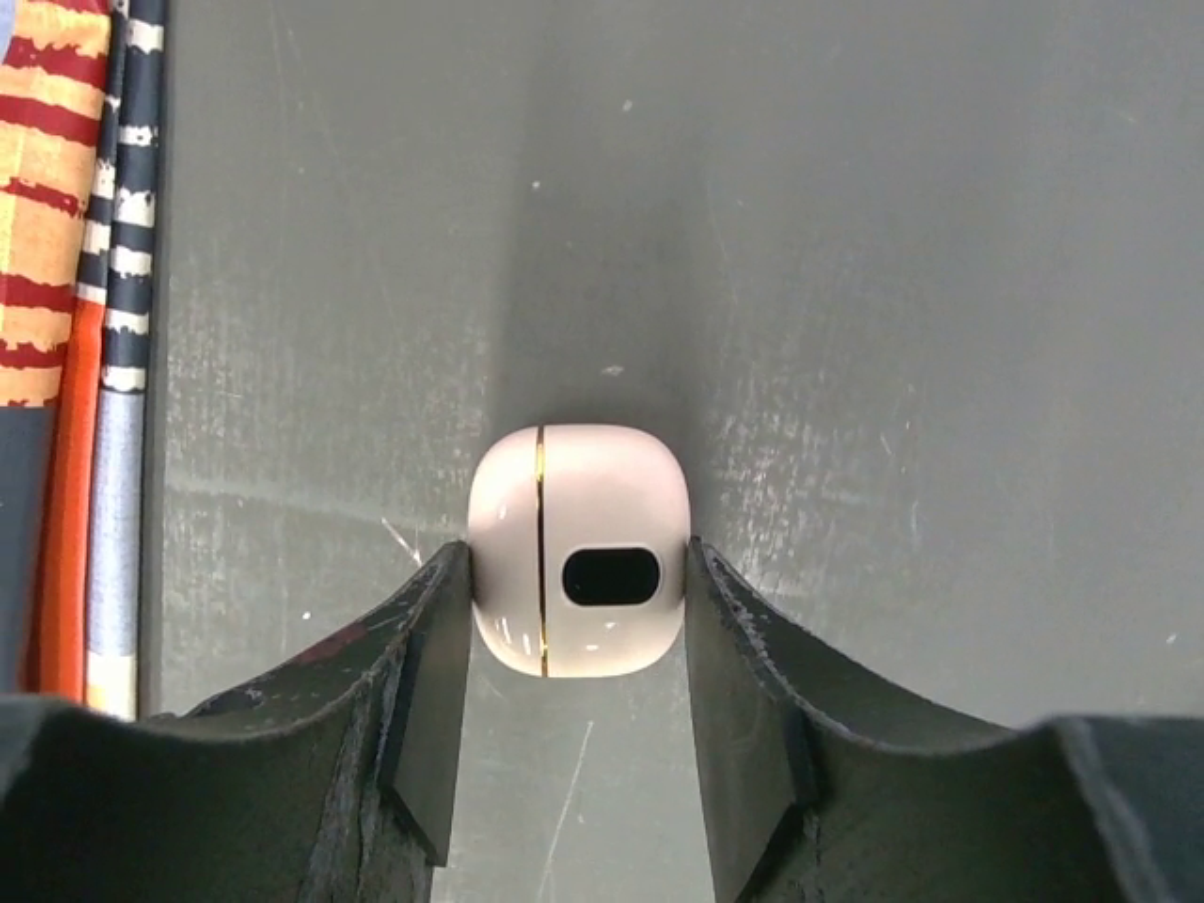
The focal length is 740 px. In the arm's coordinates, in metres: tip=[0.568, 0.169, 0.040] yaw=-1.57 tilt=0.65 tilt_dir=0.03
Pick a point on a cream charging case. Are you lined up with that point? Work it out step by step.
Cream charging case: pixel (578, 508)
Where the gripper would land, going straight down: (583, 557)
Gap right in the image ≈ 0.000 m
Gap up in the image ≈ 0.012 m
Image right, in the arm's axes = (cos(yaw), sin(yaw)) = (cos(-1.57), sin(-1.57)) = (0.001, -1.000)
Image up, in the arm's axes = (-sin(yaw), cos(yaw)) = (1.000, 0.001)
Move = gap right × image right + gap up × image up = 0.000 × (0.001, -1.000) + 0.012 × (1.000, 0.001) = (0.012, 0.000) m
Goal = tip + move = (0.568, 0.169) + (0.012, 0.000) = (0.580, 0.169) m
Distance to move = √(0.012² + 0.000²) = 0.012 m
Lined up (within 0.02 m)? 0.012 < 0.02, so yes
